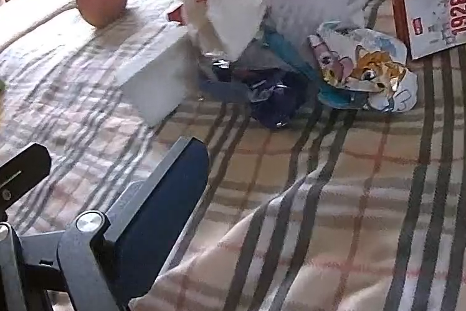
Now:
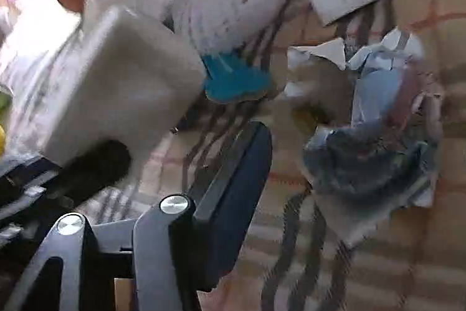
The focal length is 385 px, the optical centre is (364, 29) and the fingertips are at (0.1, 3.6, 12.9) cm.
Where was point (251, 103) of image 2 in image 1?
[349, 112]
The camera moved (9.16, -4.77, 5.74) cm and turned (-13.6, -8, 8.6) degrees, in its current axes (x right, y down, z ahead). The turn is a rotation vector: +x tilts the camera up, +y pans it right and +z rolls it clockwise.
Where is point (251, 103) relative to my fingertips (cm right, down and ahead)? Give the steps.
In image 1: (349, 112)
Lens distortion: small
Without the rotation = (349, 112) rotated by (13.6, 8, -8.6) degrees = (408, 17)
Disparity in x = 408 - 251 = 157 px
Pixels from centre = 408 - 364 = 44 px
Depth = (focal length * move right - pixels from centre * move ahead) / disparity = (385 * 9.16 - 44 * 5.74) / 157 = (3526.6 - 252.56) / 157 = 3274.04 / 157 = 20.9 cm
Right of the camera ~ -6.4 cm
Down from the camera ~ 4.2 cm
Offset = (right, down, depth) - fingertips = (-6.4, 4.2, 20.9) - (0.1, 3.6, 12.9) = (-6.5, 0.6, 8.0) cm
Would closing now pinch that exact spot? no
